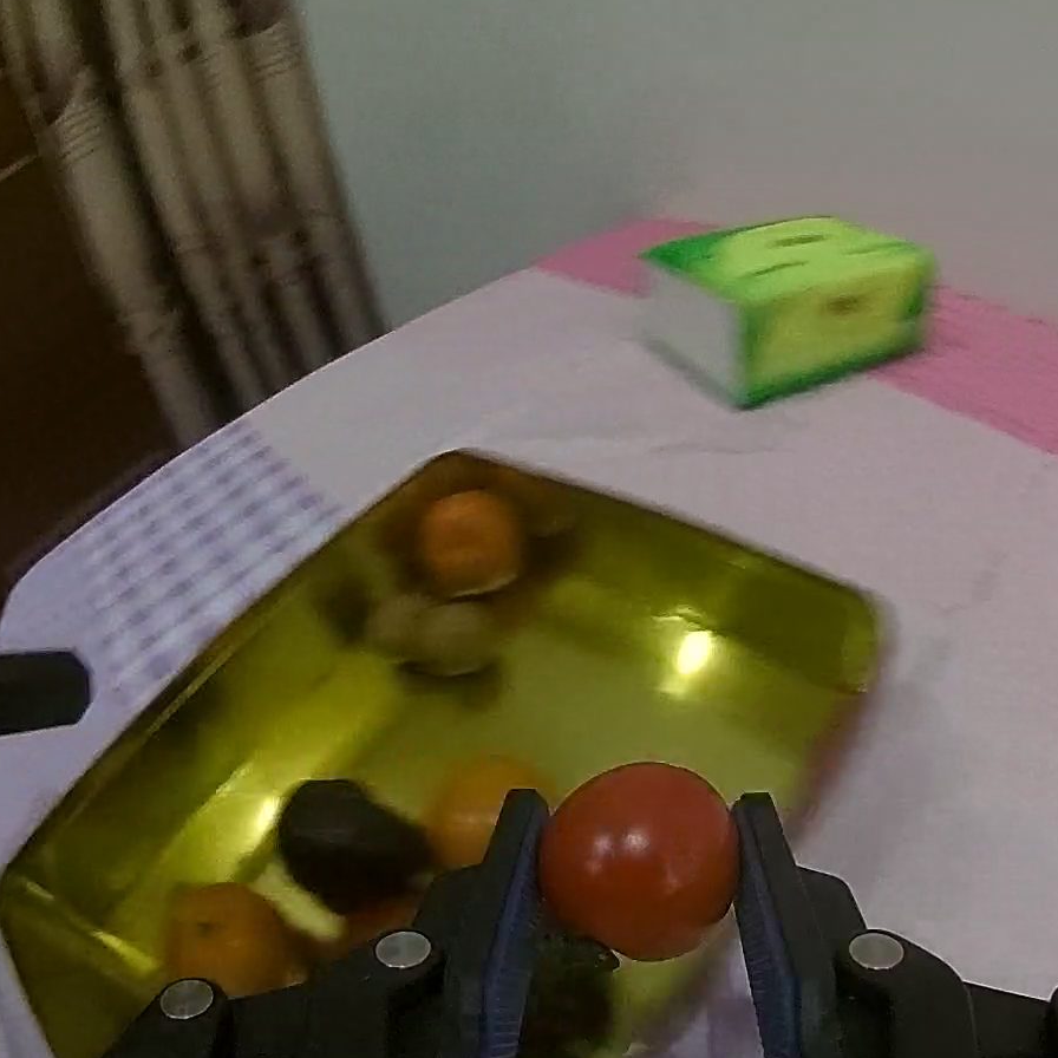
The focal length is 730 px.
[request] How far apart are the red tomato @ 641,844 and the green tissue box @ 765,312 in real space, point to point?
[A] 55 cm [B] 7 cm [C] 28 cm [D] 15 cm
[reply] C
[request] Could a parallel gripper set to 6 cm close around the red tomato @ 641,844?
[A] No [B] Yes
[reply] B
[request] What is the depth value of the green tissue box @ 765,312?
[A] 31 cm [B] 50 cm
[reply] A
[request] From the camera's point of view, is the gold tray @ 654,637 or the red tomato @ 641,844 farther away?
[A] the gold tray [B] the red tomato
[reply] A
